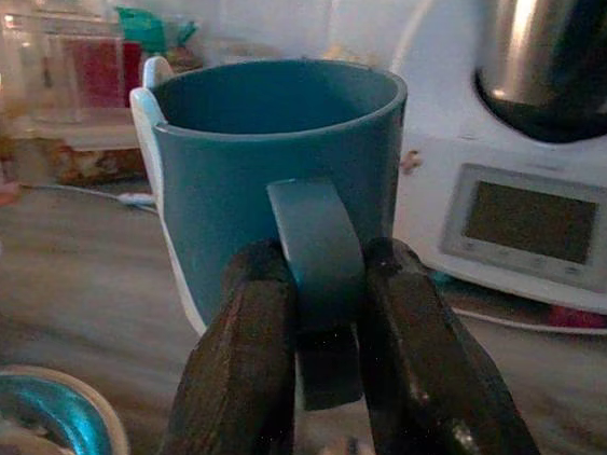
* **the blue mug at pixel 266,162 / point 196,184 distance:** 2.0 centimetres
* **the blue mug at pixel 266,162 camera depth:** 9.3 centimetres
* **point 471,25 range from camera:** 36.4 centimetres
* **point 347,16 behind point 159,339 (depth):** 29.6 centimetres
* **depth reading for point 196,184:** 10.2 centimetres
